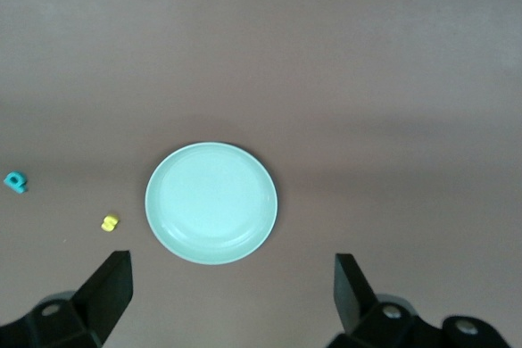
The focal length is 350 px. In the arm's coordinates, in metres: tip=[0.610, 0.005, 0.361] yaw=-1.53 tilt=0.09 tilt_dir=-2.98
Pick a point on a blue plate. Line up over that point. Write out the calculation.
Blue plate: at (210, 194)
Spot straight below the gripper: (246, 126)
Gap right in the image: about -0.058 m
Gap up in the image: about -0.106 m
Image right, in the arm's axes = (cos(yaw), sin(yaw)) = (cos(-1.53), sin(-1.53)) = (0.041, -0.999)
Image up, in the arm's axes = (-sin(yaw), cos(yaw)) = (0.999, 0.041)
Move = gap right * image right + gap up * image up = -0.058 * (0.041, -0.999) + (-0.106) * (0.999, 0.041) = (-0.108, 0.054) m
Goal = tip + move = (0.610, 0.005) + (-0.108, 0.054) = (0.502, 0.059) m
Distance to move = sqrt((-0.108)^2 + 0.054^2) = 0.121 m
Lined up already (within 0.02 m)? 0.121 >= 0.02, so no
